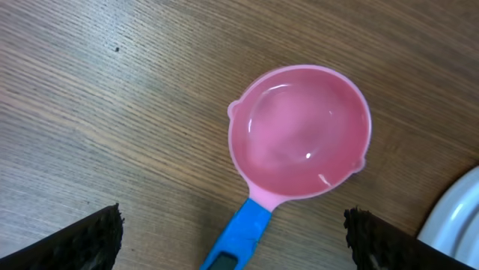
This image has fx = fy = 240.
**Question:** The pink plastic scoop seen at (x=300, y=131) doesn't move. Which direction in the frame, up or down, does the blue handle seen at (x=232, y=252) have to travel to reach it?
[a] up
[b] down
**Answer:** [a]

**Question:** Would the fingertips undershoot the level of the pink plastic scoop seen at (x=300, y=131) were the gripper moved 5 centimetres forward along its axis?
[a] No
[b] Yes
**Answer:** [b]

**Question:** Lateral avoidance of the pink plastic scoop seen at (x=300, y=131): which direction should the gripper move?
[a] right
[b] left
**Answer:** [b]

